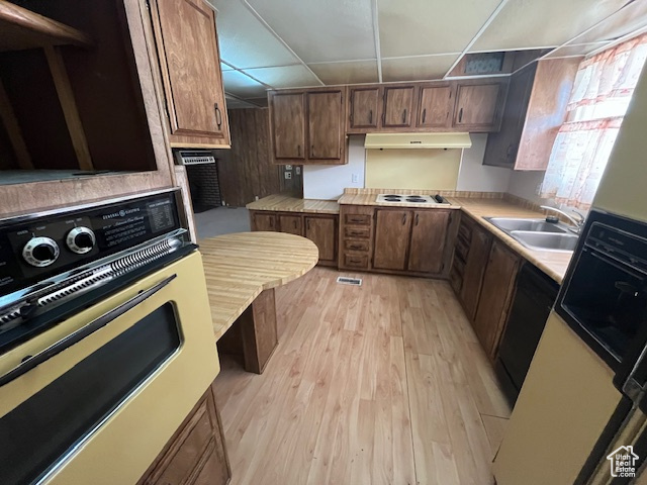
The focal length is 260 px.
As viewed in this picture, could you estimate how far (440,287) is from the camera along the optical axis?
120 inches

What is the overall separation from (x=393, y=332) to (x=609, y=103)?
2.21 meters

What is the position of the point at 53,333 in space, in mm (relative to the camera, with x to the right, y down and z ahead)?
(-444, 150, 422)

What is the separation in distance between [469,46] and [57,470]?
2858 millimetres

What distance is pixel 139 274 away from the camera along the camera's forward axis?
23.2 inches

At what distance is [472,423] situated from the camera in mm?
1536

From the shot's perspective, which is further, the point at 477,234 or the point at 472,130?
the point at 472,130

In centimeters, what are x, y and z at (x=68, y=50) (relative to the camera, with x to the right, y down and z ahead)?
(-69, -52, 70)

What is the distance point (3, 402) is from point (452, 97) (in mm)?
3491

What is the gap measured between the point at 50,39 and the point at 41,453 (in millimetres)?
929

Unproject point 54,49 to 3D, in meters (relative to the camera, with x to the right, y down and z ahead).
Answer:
(-0.74, -0.53, 0.71)

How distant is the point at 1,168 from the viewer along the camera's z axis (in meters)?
0.76

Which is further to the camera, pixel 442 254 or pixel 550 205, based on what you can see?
pixel 442 254

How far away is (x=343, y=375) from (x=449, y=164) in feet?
9.14

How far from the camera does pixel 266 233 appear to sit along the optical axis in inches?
85.4

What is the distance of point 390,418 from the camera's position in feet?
5.14

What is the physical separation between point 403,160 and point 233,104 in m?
3.81

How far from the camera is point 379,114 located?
9.72 ft

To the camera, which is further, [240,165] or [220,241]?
[240,165]

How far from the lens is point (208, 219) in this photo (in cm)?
588

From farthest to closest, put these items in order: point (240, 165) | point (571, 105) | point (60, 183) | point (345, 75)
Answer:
point (240, 165), point (345, 75), point (571, 105), point (60, 183)

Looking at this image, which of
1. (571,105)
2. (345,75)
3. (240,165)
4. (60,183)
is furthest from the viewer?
(240,165)

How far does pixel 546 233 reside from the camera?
1901 millimetres
